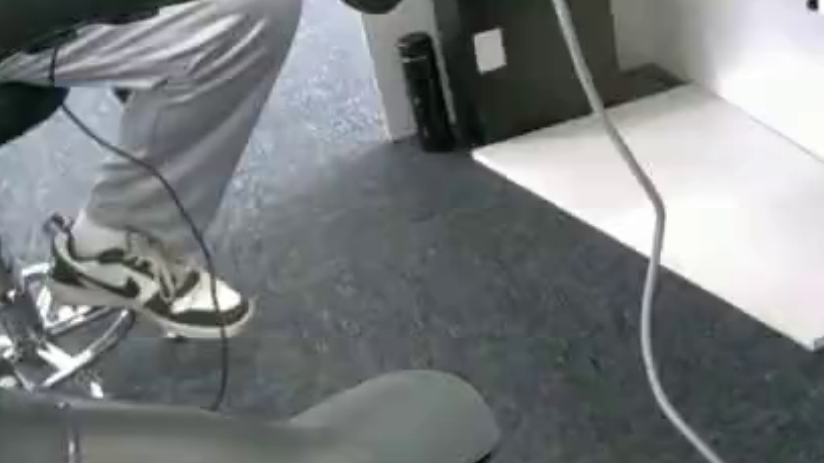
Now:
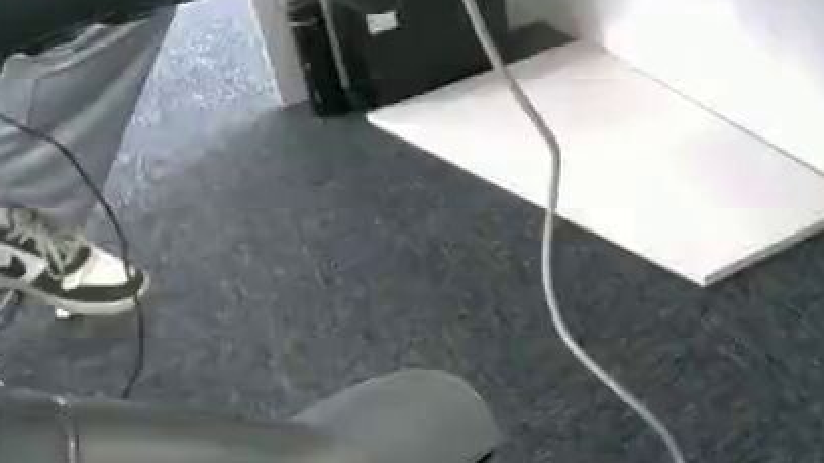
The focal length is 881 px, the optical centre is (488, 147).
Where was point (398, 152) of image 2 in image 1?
[502, 191]
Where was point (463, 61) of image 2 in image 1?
[569, 101]
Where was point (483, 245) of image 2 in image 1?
[583, 292]
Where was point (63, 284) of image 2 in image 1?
[173, 307]
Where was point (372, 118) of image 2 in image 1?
[478, 155]
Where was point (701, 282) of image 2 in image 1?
[810, 345]
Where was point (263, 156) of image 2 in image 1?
[368, 189]
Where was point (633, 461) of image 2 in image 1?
out of view
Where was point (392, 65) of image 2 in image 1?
[500, 104]
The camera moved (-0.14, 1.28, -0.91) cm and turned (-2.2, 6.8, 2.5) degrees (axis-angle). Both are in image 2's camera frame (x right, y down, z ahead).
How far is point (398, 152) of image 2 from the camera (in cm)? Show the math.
Match in image 1: (502, 191)
Lens distortion: small
Without the rotation = (502, 191) rotated by (2.2, -6.8, -2.5) degrees = (398, 159)
Disparity in y = 159 − 152 = 7 px, too small to triangulate
Estimated depth ≈ 146.2 cm
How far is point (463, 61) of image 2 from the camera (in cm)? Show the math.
Match in image 1: (569, 101)
Lens distortion: small
Without the rotation = (569, 101) rotated by (2.2, -6.8, -2.5) degrees = (461, 66)
Disparity in y = 66 − 61 = 5 px, too small to triangulate
Estimated depth ≈ 173.9 cm
